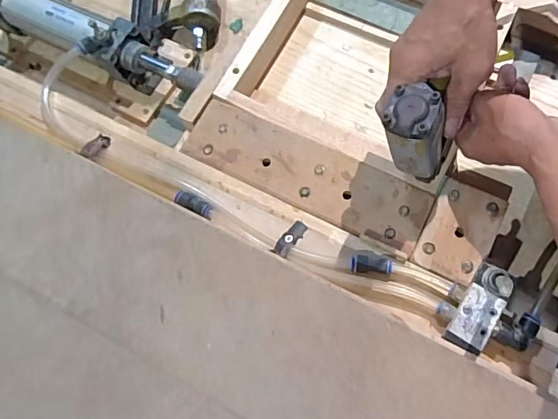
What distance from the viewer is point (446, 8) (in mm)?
347

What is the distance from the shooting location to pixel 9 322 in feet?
1.41

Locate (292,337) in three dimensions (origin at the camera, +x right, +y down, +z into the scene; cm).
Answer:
(1.3, 10.1, 37.6)

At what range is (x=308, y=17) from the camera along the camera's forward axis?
62.7 centimetres

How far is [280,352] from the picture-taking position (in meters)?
0.38

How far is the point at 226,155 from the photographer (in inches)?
20.95

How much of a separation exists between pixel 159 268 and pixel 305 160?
0.629 ft

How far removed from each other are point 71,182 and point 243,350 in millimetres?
222

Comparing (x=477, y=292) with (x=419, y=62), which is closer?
(x=419, y=62)

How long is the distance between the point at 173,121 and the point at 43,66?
22.2cm

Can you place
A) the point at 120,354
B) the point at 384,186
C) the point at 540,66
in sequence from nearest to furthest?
the point at 120,354 → the point at 384,186 → the point at 540,66

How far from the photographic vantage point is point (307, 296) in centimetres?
38.4

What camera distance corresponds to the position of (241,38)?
2.184 ft

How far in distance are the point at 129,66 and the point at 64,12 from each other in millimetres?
115

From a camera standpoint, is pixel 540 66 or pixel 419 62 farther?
pixel 540 66

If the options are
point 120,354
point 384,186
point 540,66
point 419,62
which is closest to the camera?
point 419,62

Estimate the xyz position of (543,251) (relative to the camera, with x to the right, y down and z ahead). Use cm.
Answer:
(30.5, 4.9, 48.9)

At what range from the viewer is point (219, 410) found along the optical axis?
1.225 ft

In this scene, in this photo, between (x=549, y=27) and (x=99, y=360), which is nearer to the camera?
(x=99, y=360)

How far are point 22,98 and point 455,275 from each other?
1.751ft

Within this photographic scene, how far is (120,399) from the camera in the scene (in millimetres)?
393

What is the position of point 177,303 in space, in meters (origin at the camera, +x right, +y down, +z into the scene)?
(-0.080, 0.076, 0.405)

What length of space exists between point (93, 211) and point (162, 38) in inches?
13.08
